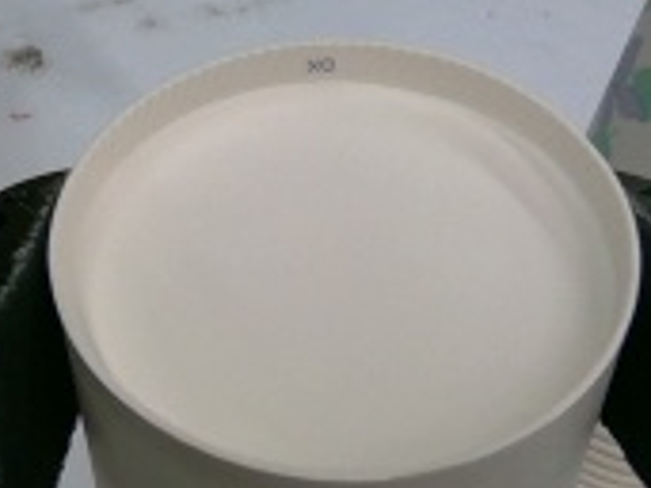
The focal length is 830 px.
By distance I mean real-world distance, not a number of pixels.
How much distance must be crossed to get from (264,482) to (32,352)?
2.9 centimetres

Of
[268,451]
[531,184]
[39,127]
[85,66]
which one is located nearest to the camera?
[268,451]

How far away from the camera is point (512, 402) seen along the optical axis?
3.05 inches

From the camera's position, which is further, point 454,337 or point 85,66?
point 85,66

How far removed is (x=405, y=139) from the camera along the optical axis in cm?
9.8

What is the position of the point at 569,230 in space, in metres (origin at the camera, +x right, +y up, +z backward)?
(0.025, 0.001, -0.089)

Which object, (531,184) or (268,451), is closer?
(268,451)

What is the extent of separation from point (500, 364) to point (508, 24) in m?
0.43

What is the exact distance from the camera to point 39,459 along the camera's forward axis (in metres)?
0.08

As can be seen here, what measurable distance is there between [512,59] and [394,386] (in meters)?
0.41

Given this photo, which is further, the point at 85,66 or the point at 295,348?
the point at 85,66

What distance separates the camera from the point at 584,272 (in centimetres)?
8.6

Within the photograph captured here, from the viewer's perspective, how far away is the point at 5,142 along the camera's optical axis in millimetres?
386

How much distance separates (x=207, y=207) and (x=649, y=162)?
0.385 feet

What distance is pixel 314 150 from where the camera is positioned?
0.10 metres

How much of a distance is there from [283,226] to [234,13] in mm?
420

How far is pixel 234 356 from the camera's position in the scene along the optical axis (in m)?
0.08

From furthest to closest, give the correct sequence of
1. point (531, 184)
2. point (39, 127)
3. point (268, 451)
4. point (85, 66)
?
1. point (85, 66)
2. point (39, 127)
3. point (531, 184)
4. point (268, 451)

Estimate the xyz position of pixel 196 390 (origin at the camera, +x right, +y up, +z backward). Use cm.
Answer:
(-1.2, -1.4, -7.7)

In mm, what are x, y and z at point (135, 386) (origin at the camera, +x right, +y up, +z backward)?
(-18, -13, -77)

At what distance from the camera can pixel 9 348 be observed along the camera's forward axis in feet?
0.25

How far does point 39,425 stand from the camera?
0.08m

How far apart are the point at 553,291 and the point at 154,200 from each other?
43mm
